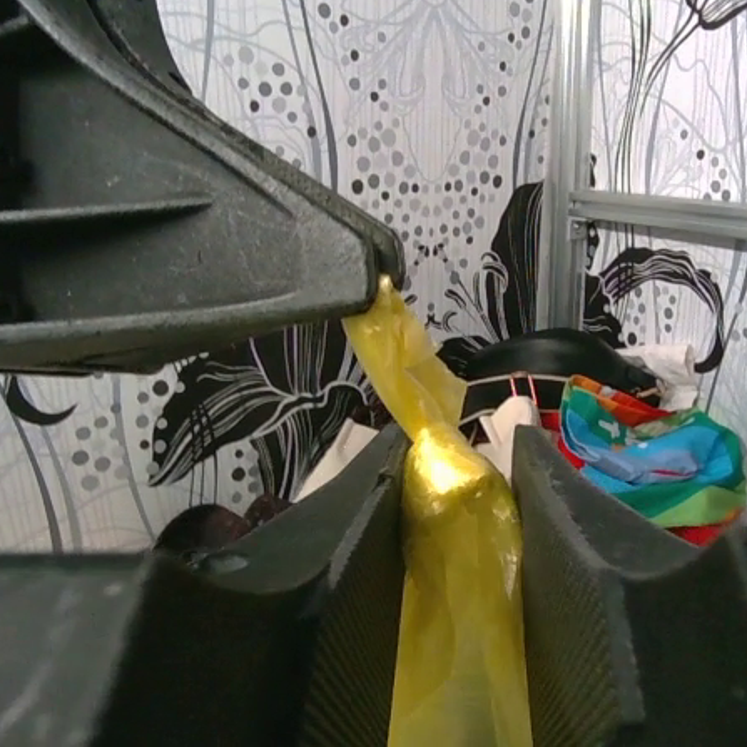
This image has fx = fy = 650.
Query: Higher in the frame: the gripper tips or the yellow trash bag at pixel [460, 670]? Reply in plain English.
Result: The gripper tips are higher in the frame.
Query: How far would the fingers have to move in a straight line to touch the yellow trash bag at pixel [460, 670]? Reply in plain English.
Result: The yellow trash bag at pixel [460, 670] is located 5.0 centimetres from the end effector's fingertips.
